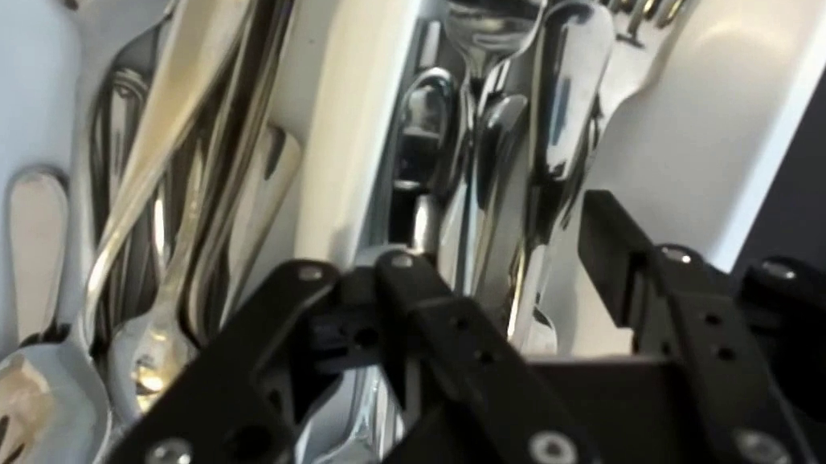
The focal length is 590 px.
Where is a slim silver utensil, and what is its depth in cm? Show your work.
Location: (44, 262)
Edge pixels: (11, 254), (64, 252)
Size in the image = √((64 - 11)² + (254 - 252)²) = 53 px
Actual size ≈ 1.4 cm
Distance from the camera = focal length × actual size / size in the image = 590 × 1.4 / 53 = 15.6 cm
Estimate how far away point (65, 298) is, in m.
0.168
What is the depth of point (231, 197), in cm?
16.1
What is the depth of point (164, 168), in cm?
15.8
